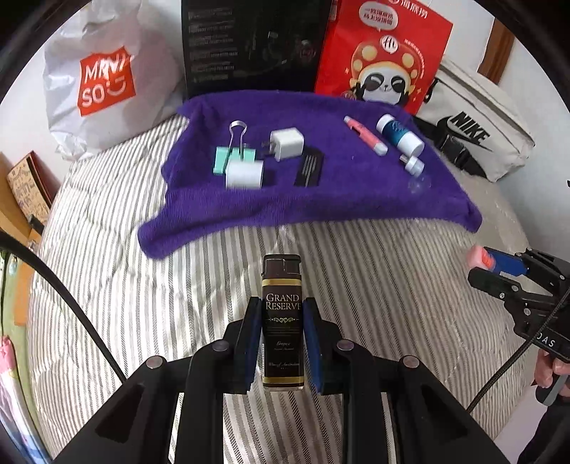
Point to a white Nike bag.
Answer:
[473, 125]

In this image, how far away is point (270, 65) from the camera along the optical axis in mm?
247

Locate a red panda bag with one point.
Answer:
[385,61]

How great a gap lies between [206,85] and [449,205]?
37.1 cm

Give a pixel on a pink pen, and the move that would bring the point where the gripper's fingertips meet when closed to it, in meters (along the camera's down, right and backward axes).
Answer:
(364, 135), offset (-0.194, 0.119, -0.135)

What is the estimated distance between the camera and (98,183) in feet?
0.669

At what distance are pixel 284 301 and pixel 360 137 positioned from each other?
0.269 meters

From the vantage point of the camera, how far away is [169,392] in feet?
0.197

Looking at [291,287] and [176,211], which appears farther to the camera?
[176,211]

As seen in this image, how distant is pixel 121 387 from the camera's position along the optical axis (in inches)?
1.93

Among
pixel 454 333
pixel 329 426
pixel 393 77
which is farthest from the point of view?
pixel 393 77

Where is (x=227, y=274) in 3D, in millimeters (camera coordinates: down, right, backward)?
(21, -43, -170)

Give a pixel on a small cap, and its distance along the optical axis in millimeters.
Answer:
[412, 164], 235 millimeters

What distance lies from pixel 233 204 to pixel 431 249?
209 millimetres

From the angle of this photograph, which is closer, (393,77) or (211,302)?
(211,302)

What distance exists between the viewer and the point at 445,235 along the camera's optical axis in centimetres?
21.2

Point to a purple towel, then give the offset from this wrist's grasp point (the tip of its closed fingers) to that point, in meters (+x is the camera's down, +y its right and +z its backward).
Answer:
(320,200), offset (-0.073, 0.031, -0.040)

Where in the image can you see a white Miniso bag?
[103,78]

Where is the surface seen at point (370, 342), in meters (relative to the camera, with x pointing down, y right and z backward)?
(0.074, 0.070, -0.151)

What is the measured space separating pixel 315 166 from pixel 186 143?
0.136 metres

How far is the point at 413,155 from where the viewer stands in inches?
10.07

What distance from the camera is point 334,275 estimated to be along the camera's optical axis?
0.580 feet

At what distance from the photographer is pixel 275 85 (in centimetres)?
28.0
